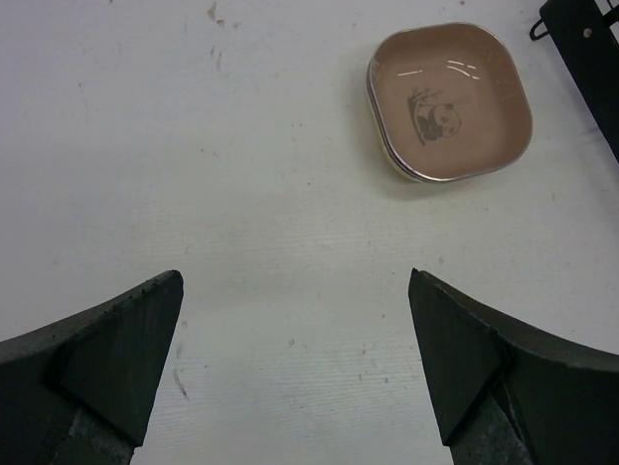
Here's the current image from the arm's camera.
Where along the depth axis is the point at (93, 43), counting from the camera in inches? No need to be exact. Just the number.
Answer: 14
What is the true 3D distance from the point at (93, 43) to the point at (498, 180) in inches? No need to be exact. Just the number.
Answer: 16
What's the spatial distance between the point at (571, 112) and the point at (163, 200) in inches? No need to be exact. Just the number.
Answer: 17
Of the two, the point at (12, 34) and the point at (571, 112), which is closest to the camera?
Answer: point at (12, 34)
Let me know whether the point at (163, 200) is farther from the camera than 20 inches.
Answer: No.
